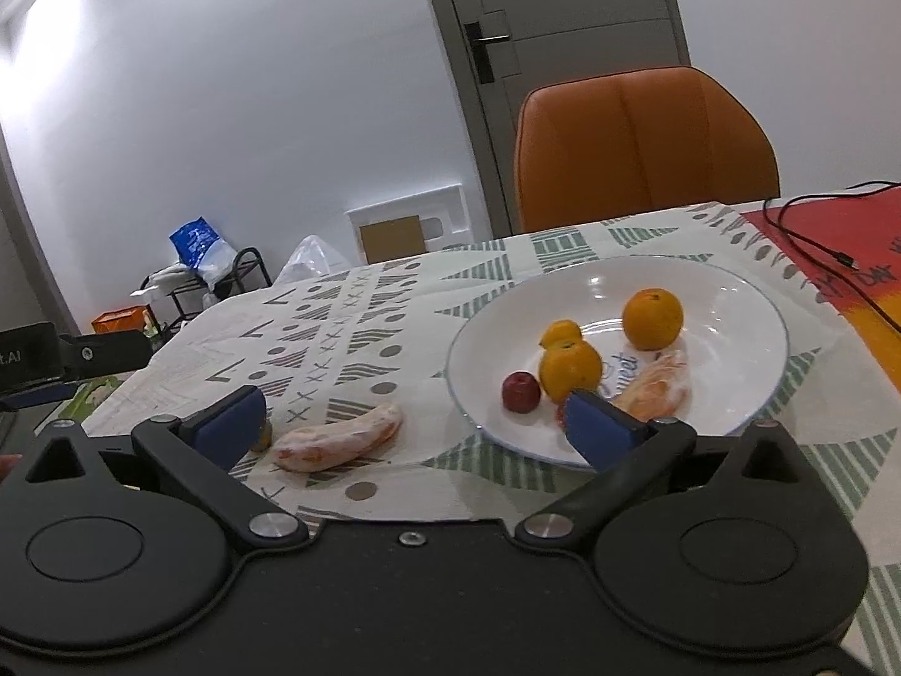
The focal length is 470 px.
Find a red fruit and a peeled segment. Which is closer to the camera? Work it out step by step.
Red fruit: pixel (521, 390), depth ~ 26.0 cm
Peeled segment: pixel (655, 387), depth ~ 21.9 cm
Compare the depths: 21.9 < 26.0
Closer to the camera: peeled segment
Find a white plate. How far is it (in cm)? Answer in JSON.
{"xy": [738, 296], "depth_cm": 25.1}
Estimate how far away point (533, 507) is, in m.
0.205
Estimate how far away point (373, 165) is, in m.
1.779
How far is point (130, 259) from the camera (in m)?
2.169
